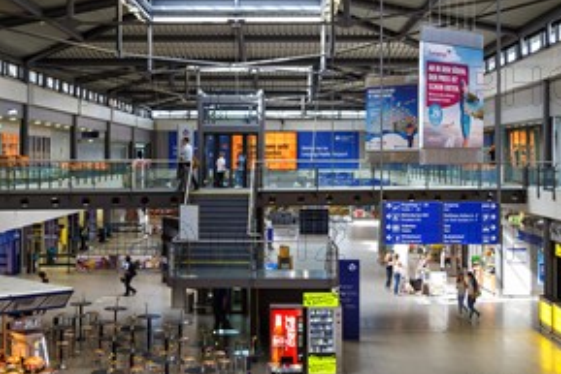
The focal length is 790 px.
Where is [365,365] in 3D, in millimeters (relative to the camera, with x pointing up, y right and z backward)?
(-4215, 2020, -19085)

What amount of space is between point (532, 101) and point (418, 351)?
538 inches

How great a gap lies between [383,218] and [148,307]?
33.1ft

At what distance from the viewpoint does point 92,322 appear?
22.2m

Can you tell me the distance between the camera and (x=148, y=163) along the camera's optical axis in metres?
23.2

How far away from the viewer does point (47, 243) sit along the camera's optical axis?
38584 millimetres

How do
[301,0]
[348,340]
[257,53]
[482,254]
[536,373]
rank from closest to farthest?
[536,373] < [348,340] < [301,0] < [482,254] < [257,53]

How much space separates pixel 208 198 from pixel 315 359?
616 cm

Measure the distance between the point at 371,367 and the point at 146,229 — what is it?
27921 millimetres

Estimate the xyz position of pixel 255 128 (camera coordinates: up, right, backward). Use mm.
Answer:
(1869, -808, -25174)

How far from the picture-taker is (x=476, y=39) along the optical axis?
47.8ft

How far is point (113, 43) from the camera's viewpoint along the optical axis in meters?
33.9

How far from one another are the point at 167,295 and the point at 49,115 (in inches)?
588

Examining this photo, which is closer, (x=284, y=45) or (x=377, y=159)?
(x=377, y=159)

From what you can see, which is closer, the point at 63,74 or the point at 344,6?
the point at 344,6

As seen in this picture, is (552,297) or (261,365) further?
(552,297)

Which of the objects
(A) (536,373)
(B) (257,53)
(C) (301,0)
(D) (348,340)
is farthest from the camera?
(B) (257,53)

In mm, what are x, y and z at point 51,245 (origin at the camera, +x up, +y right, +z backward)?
(-2819, -11186, -38718)

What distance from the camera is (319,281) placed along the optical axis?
18.1m

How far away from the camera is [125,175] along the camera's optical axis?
23211mm

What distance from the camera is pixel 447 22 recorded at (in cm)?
3020

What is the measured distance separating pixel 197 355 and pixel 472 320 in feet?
31.5

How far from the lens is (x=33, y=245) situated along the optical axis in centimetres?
3579
